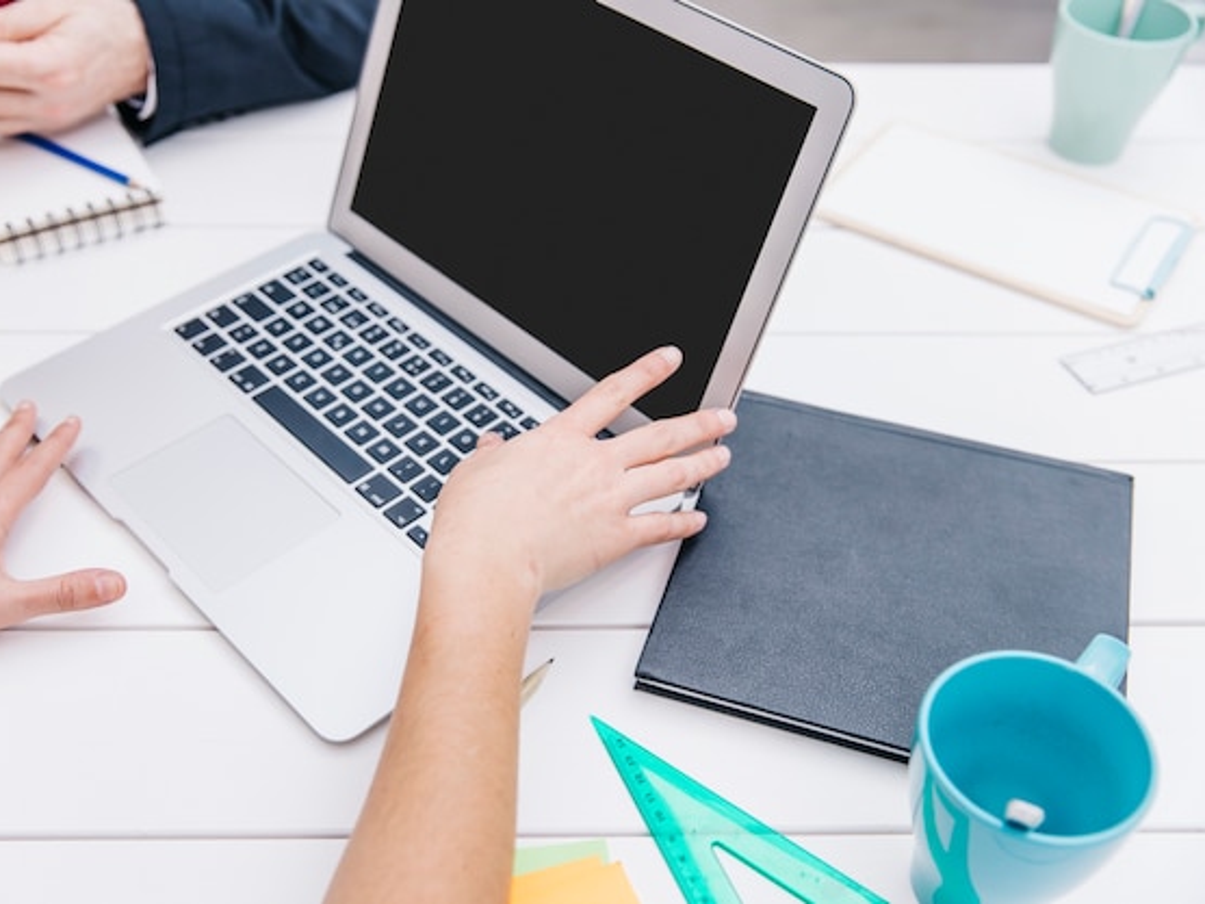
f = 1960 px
Any idea how wide the black notebook at <878, 571> is in mm? Answer in a sentence. Answer: The real-world width of the black notebook at <878, 571> is close to 265 mm.
Do you know how wide the pencil at <79, 159> is in mm? Answer in a sentence. Answer: The pencil at <79, 159> has a width of 7 mm.
width check, the laptop trackpad at <222, 501> vs 160 mm: is it wider
True or false? Answer: false
